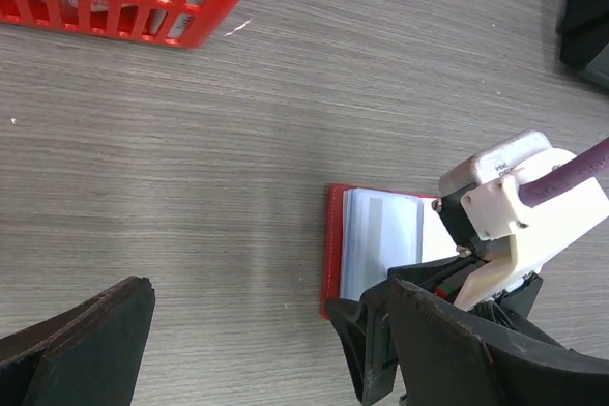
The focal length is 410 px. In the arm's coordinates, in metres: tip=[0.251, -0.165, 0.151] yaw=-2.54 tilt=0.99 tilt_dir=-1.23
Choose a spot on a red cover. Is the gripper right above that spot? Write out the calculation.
Red cover: at (336, 193)
Spot straight below the gripper: (195, 280)
Error right in the picture: about 0.103 m
Error up in the picture: about 0.065 m
Picture right, in the arm's axes = (cos(yaw), sin(yaw)) = (cos(-2.54), sin(-2.54)) = (-0.824, -0.566)
Picture up, in the arm's axes = (-sin(yaw), cos(yaw)) = (0.566, -0.824)
Move = error right * picture right + error up * picture up = 0.103 * (-0.824, -0.566) + 0.065 * (0.566, -0.824) = (-0.048, -0.112) m
Target = tip + move = (0.251, -0.165) + (-0.048, -0.112) = (0.203, -0.277) m
Length of the move = sqrt((-0.048)^2 + (-0.112)^2) = 0.122 m
Lined up (within 0.02 m)? 0.122 >= 0.02, so no
